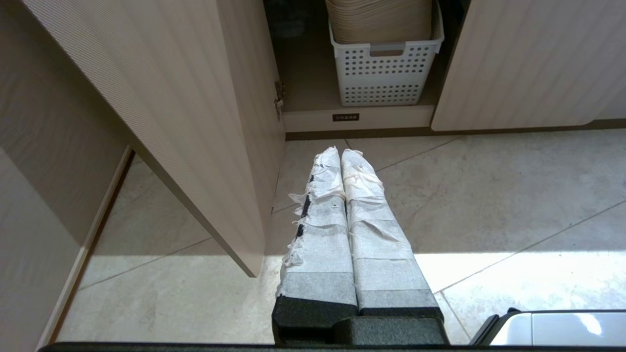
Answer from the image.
Does the spot at pixel (400, 119) lie beyond 0.65 metres of the camera?
(a) No
(b) Yes

(b)

As seen in the photo, which lies farther from the camera: the spot at pixel (552, 56) or the spot at pixel (409, 75)?
(a) the spot at pixel (409, 75)
(b) the spot at pixel (552, 56)

(a)

Which sits closer to the camera, the spot at pixel (287, 55) or the spot at pixel (75, 234), in this frame?
(a) the spot at pixel (287, 55)
(b) the spot at pixel (75, 234)

(b)

depth from camera for the spot at pixel (447, 239)
(a) 0.44 metres
(b) 0.75 metres

(b)

Measure the spot at pixel (287, 55) to the spot at pixel (409, 75), straight line.
(a) 0.44 metres
(b) 0.28 metres
(c) 0.18 metres
(d) 0.69 metres

(a)

